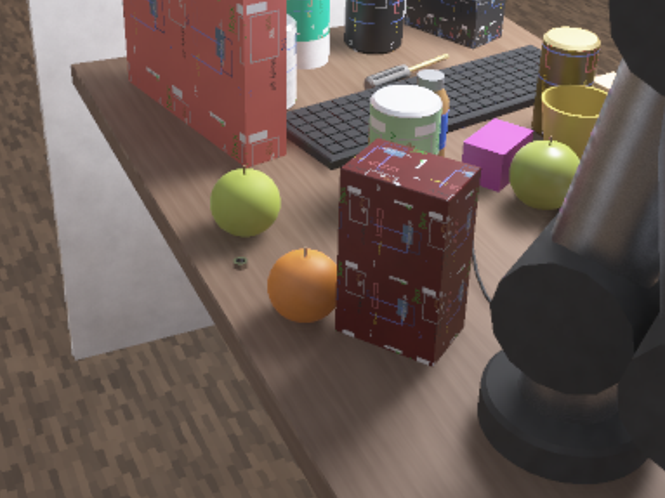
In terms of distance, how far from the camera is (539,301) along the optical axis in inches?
28.21

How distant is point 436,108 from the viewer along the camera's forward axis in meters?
1.054

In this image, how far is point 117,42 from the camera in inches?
63.89

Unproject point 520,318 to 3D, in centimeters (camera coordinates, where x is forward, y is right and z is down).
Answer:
(73.3, 13.1, 4.9)

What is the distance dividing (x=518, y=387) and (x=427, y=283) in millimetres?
108

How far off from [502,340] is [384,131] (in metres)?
0.364

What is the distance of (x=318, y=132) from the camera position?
1200 millimetres

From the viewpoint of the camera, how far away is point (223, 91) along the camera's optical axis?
1.147m

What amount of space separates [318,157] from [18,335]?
1003 mm

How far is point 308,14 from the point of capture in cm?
134.8

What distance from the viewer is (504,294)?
28.74 inches

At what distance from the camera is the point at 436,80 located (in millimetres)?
1132

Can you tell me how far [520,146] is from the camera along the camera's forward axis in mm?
1136

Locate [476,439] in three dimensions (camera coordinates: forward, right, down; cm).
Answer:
(81.3, 11.1, 14.7)

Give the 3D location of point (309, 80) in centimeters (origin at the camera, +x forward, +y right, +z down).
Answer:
(136.0, -3.0, -22.0)
